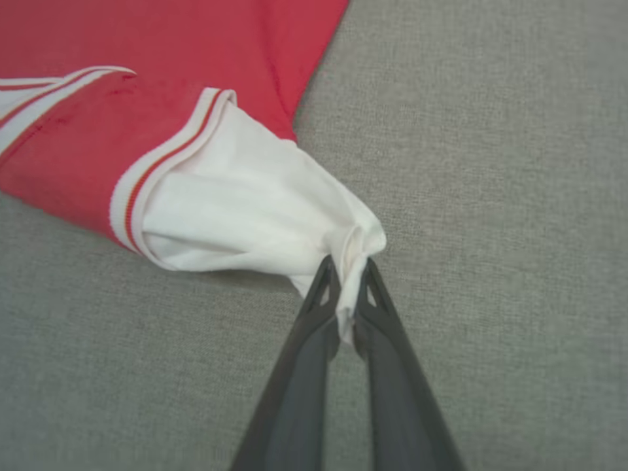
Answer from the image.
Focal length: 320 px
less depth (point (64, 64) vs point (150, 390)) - Point (150, 390)
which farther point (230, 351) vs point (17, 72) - Point (17, 72)
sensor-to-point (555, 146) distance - 148 mm
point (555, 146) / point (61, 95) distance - 248 mm
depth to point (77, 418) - 140 mm
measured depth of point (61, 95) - 165 mm
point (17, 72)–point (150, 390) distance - 194 mm
